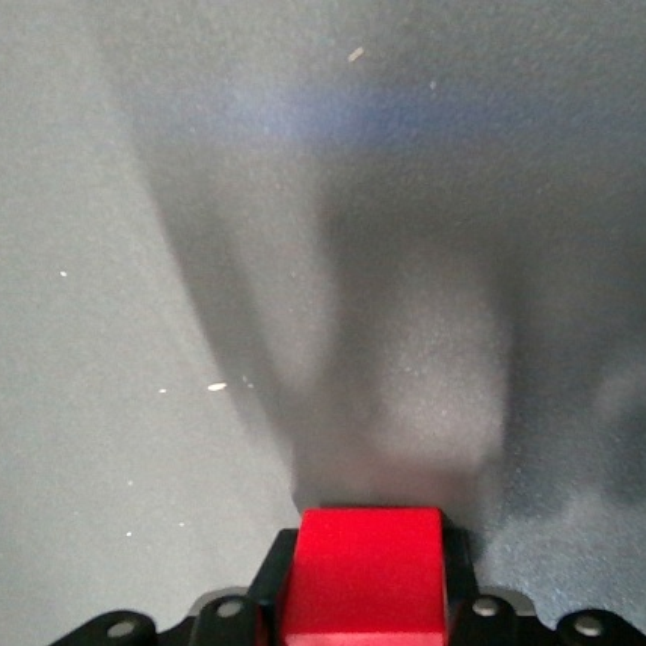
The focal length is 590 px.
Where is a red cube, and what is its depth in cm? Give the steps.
Pixel: (366, 612)
Edges: (284, 612), (446, 612)
Apparent size = 446 - 284 = 162 px
Real size ~ 3.4 cm
Depth = focal length * real size / apparent size = 590 * 3.4 / 162 = 12.4 cm
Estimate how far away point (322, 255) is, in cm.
10.8
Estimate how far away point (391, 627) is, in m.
0.117
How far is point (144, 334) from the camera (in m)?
0.127
